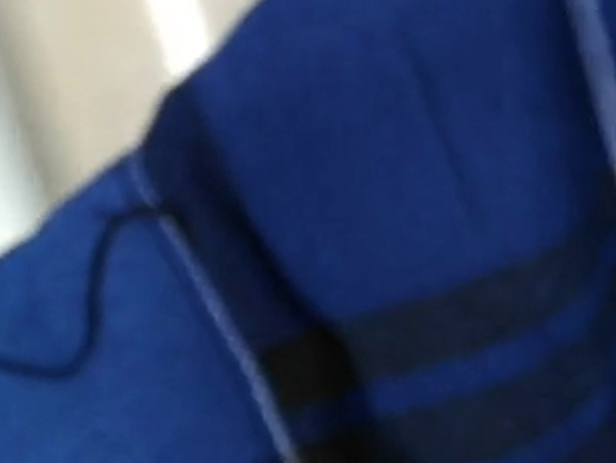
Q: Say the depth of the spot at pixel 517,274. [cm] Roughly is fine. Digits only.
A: 15
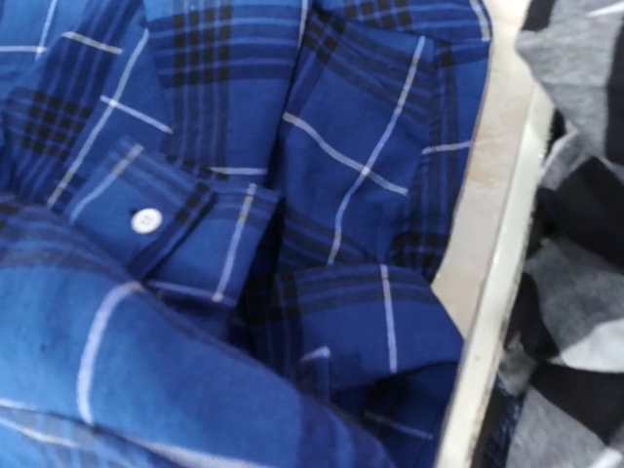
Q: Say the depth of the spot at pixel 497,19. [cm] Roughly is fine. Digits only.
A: 25
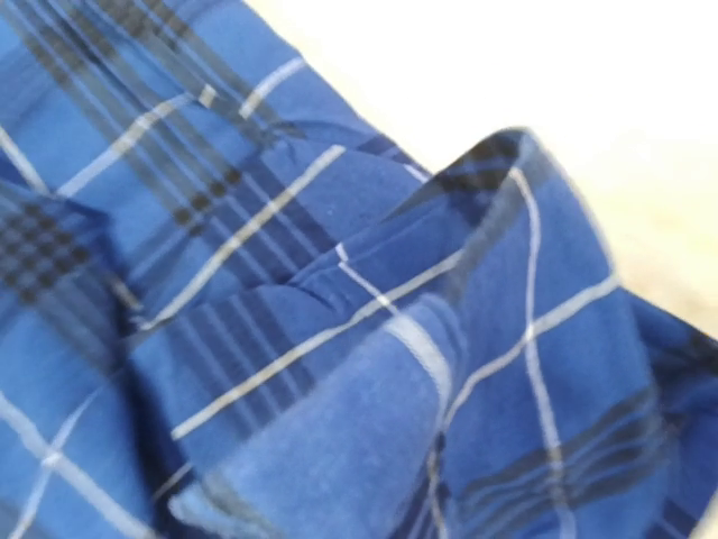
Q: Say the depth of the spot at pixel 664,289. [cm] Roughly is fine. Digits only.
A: 24
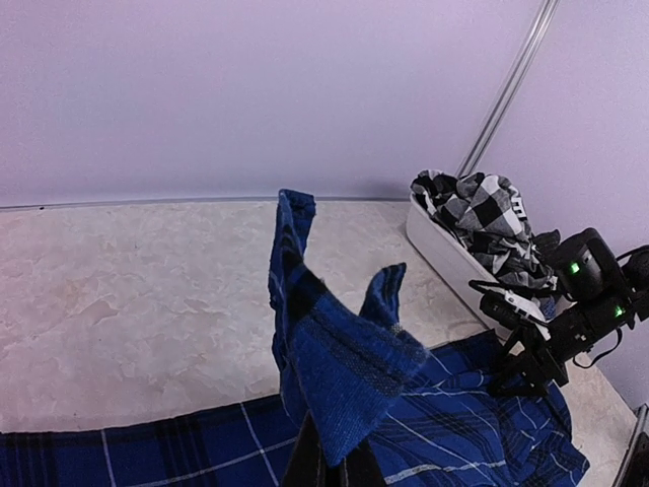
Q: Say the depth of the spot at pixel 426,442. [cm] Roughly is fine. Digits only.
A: 30
